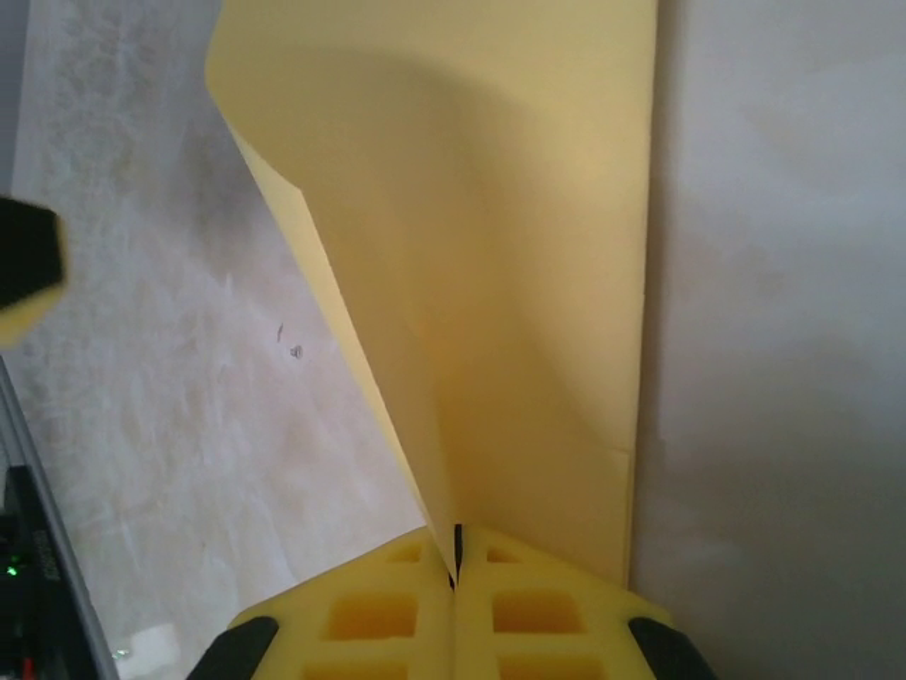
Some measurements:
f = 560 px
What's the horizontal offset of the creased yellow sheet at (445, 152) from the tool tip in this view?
left by 0.2cm
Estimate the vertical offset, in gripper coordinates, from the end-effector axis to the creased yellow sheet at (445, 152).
up by 6.2cm
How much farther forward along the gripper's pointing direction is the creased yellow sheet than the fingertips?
2.4cm
